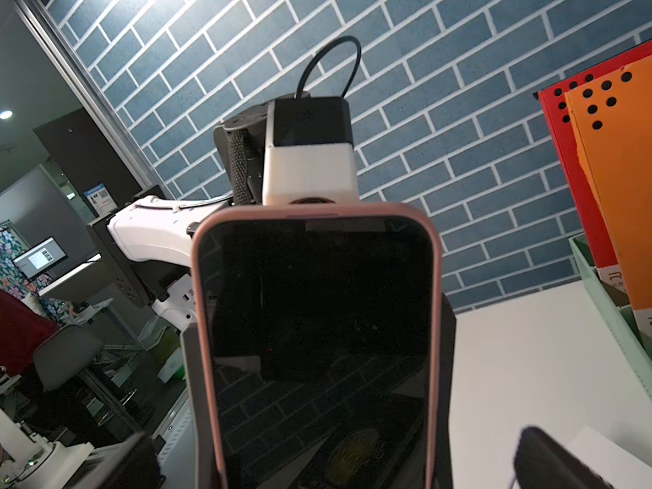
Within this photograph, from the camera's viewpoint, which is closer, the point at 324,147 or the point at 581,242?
the point at 324,147

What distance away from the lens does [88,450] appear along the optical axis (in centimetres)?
91.5

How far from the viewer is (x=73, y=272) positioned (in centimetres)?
85.8

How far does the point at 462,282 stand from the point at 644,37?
1.404 ft

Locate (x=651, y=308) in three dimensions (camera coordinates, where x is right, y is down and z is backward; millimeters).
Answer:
(328, 59, -377)

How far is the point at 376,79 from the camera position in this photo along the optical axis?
0.578m

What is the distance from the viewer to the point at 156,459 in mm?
97

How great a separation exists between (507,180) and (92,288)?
956 millimetres

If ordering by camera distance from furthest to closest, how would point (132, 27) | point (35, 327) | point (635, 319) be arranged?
point (35, 327), point (132, 27), point (635, 319)

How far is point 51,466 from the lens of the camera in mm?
878

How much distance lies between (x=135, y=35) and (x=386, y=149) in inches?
19.02

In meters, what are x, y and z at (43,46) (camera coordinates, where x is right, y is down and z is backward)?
(-0.535, -0.350, -0.684)

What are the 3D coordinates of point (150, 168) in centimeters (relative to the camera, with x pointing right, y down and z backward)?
(-36.9, -14.9, -77.1)

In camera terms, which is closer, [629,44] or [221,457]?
[221,457]

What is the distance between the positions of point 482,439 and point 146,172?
737 millimetres

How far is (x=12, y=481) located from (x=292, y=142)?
115.7cm

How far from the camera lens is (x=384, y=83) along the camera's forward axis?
0.579 meters

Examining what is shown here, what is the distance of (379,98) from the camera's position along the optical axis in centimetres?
59.1

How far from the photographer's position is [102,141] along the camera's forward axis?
78.5cm

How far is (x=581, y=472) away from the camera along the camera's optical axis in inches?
3.01

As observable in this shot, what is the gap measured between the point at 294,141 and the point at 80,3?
0.764 metres

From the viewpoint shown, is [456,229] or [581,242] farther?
[456,229]

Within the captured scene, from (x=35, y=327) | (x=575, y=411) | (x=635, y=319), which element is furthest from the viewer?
(x=35, y=327)
